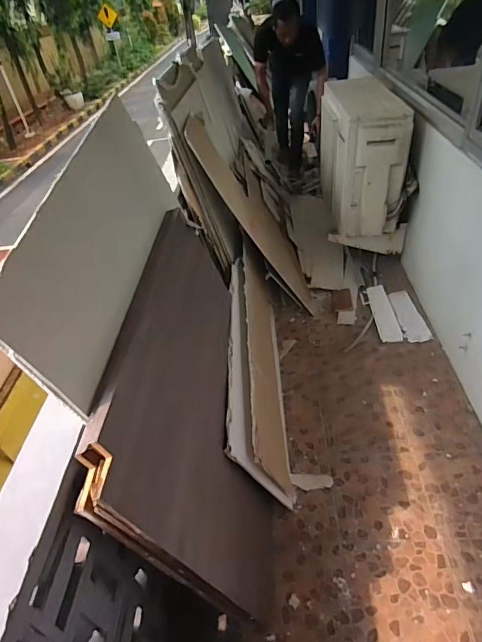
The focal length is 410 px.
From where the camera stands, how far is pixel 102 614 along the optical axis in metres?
0.95

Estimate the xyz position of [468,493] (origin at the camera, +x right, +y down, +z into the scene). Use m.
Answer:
(0.847, 0.644, 1.543)

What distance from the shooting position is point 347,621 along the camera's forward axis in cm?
128.3

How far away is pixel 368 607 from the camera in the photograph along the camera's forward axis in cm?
130.7

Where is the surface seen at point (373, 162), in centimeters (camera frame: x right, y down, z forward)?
(69.1, -82.5, 215.4)

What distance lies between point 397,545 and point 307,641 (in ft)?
1.41

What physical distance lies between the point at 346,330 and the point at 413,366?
1.404 ft

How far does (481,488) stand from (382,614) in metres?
0.61

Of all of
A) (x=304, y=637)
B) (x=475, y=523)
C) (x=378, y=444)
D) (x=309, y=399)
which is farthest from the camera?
(x=309, y=399)

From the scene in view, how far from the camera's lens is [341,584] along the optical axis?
1364 mm

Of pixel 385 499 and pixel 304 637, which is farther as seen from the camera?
pixel 385 499

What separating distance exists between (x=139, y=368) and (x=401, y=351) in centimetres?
143.9

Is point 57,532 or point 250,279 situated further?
point 250,279

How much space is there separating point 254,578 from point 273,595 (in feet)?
0.53

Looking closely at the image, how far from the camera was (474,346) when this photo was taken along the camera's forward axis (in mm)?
1787

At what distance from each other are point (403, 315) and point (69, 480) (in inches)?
78.61

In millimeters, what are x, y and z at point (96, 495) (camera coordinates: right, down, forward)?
(-272, 329, 780)

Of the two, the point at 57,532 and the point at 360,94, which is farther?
the point at 360,94

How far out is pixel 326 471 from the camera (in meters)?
1.66

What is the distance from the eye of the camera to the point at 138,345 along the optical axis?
1076 mm

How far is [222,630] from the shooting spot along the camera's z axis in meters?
1.30

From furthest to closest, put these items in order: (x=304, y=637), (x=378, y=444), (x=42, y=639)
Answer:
(x=378, y=444), (x=304, y=637), (x=42, y=639)

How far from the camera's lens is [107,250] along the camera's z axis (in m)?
1.27
